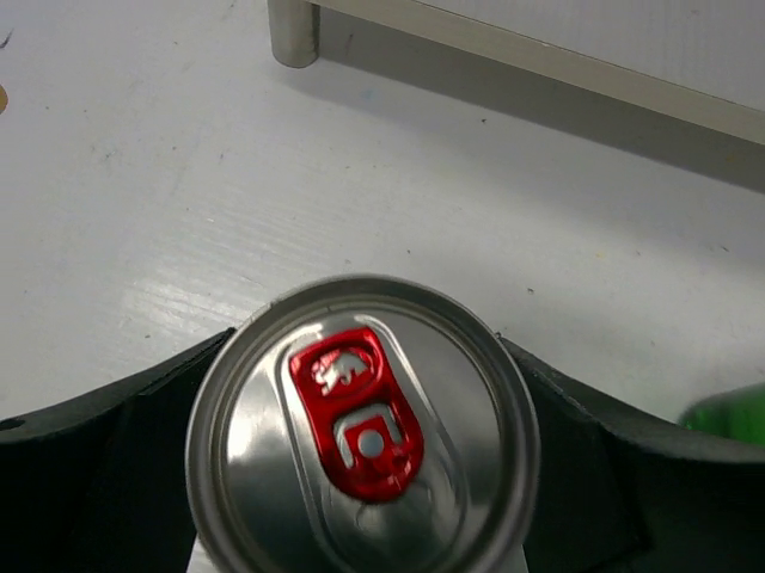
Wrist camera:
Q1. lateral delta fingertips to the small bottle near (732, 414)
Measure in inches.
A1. right 5.9 inches

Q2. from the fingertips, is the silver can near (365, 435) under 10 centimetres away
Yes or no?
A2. yes

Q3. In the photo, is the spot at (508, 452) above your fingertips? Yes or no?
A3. no

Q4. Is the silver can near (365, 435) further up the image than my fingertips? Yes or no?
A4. no

